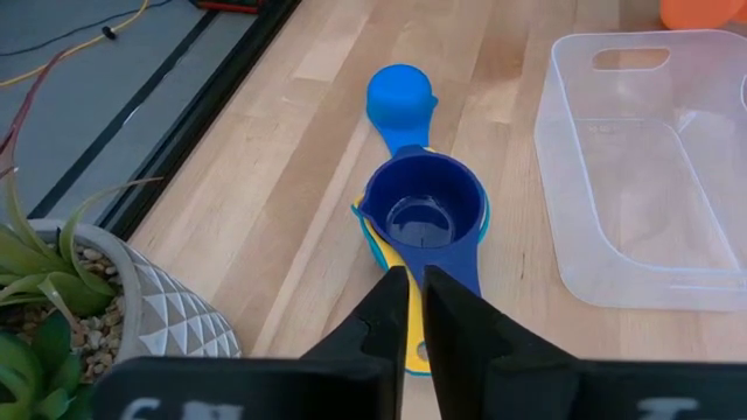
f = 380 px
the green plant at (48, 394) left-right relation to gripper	left
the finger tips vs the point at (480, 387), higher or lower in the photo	higher
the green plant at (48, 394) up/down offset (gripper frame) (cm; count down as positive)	5
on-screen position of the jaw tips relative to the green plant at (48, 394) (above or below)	above
